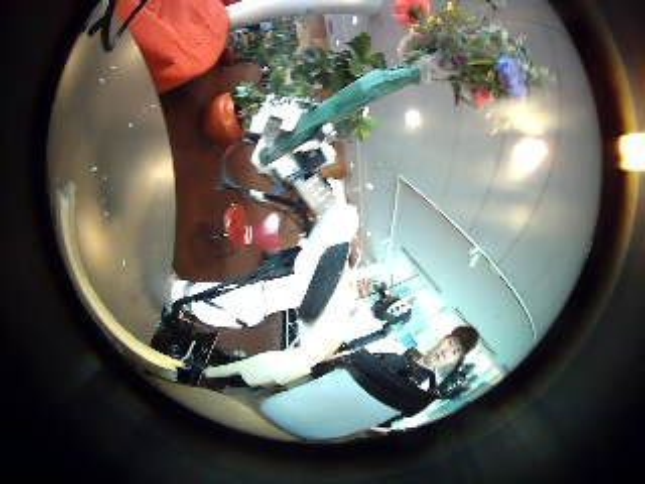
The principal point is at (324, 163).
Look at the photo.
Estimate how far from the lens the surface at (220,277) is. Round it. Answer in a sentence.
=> The z-distance from the camera to the surface at (220,277) is 121 cm.
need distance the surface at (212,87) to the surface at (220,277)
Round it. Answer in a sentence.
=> From the surface at (212,87) to the surface at (220,277) it is 251 cm.
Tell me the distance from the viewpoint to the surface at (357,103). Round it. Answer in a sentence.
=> The range from the camera to the surface at (357,103) is 18 cm.
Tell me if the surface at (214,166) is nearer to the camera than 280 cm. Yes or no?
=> Yes
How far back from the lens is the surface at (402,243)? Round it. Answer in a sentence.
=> Relative to the camera, the surface at (402,243) sits at a depth of 292 cm.
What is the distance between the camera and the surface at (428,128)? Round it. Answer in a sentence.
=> The surface at (428,128) has a depth from the camera of 185 cm.
